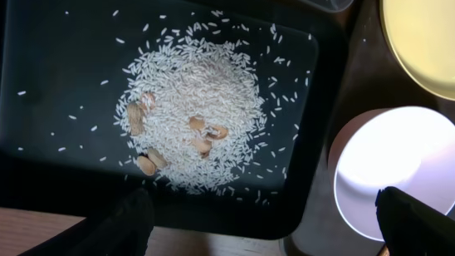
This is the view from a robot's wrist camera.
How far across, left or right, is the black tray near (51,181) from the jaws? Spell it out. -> eighteen centimetres to the left
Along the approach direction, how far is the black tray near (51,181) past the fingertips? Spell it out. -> eleven centimetres
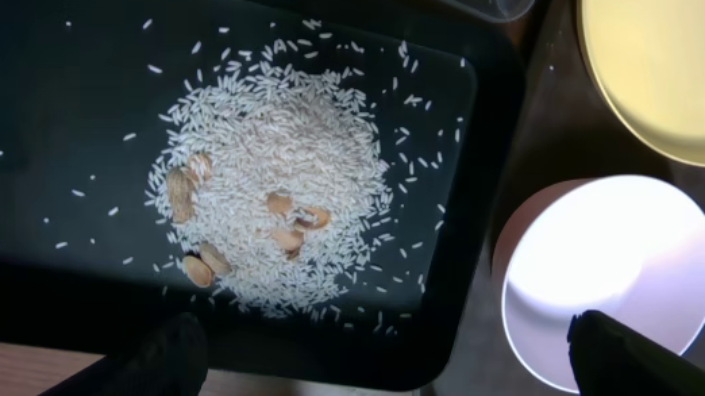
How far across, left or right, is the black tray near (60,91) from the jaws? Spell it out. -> sixteen centimetres to the left
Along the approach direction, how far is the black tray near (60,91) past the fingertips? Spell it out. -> fourteen centimetres
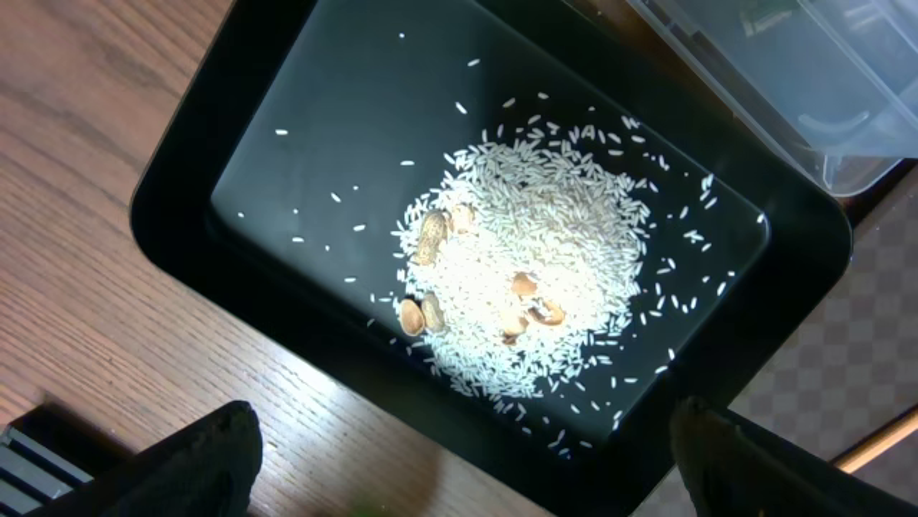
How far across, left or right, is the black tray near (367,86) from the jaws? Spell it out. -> five centimetres to the left
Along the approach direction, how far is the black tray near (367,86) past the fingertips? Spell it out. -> seventeen centimetres
